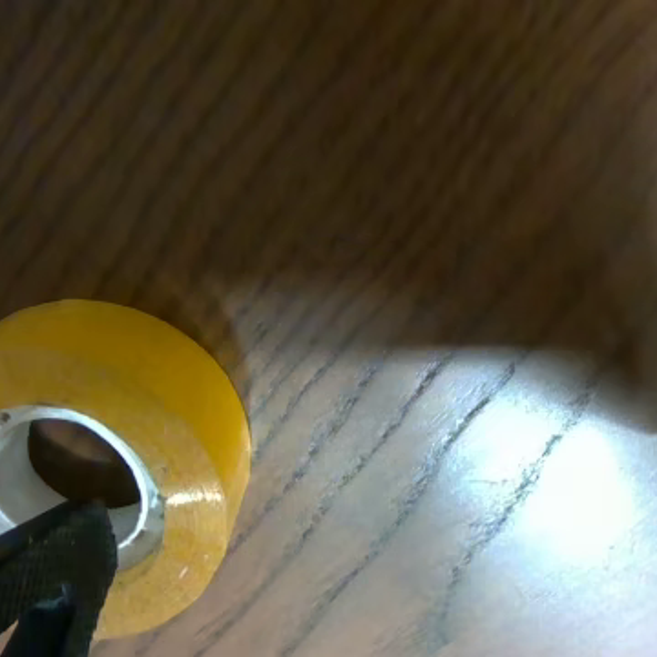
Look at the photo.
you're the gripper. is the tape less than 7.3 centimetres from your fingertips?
yes
